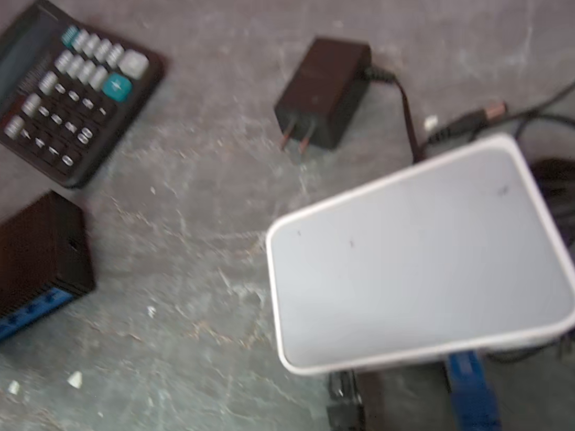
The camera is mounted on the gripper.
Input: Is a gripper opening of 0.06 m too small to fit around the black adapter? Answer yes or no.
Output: No
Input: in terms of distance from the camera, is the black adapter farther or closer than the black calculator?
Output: Closer
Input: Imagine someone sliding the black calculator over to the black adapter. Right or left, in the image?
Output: Right
